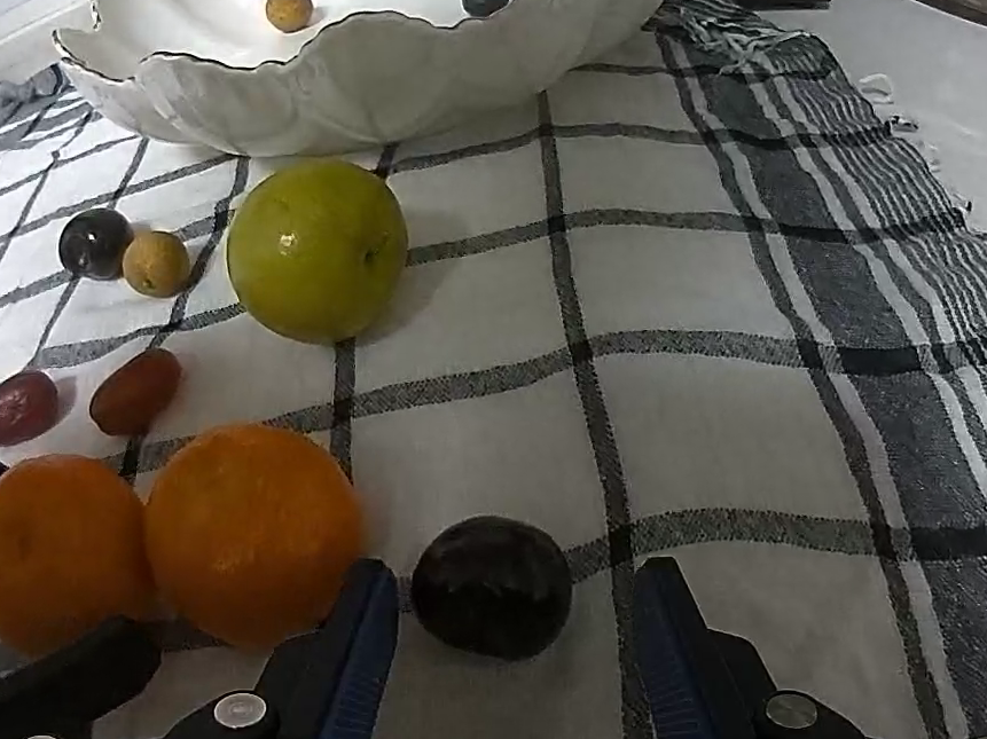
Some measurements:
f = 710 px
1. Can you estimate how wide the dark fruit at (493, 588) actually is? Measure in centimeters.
The breadth of the dark fruit at (493, 588) is about 2.9 centimeters.
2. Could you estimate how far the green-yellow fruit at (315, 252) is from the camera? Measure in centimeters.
In camera coordinates, the green-yellow fruit at (315, 252) has a depth of 16.0 centimeters.
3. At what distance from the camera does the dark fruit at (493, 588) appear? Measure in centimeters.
The camera is separated from the dark fruit at (493, 588) by 12.0 centimeters.
